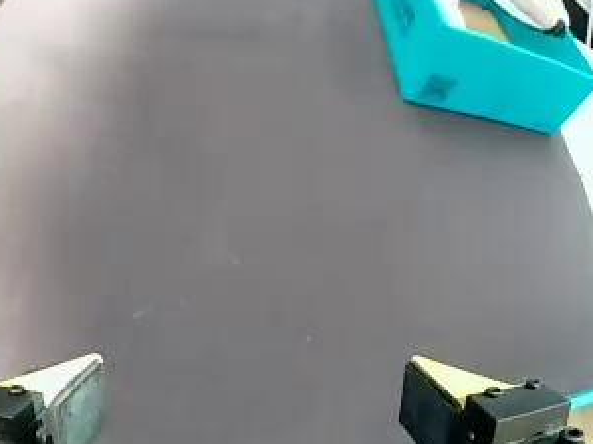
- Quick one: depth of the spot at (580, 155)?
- 61.6cm
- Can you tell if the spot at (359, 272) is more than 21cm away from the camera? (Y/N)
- Y
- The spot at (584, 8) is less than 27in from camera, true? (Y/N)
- N
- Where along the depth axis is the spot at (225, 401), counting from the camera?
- 33.5cm
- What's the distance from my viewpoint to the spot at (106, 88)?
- 45.9cm
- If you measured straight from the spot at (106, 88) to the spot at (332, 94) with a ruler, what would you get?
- 28.9cm
